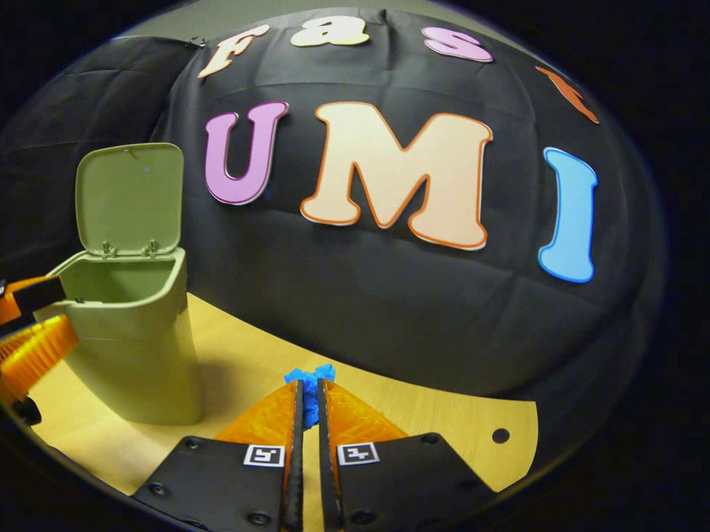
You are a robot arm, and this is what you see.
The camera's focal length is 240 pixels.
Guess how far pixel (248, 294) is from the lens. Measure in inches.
23.4 in

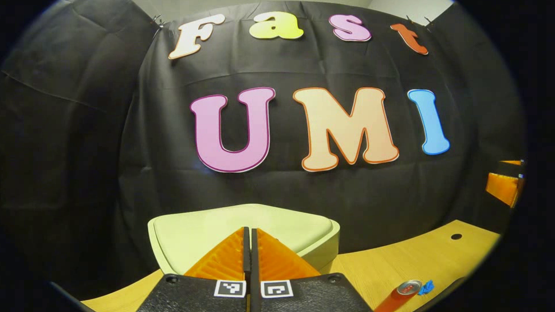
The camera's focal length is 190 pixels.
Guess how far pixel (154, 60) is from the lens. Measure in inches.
21.6 in

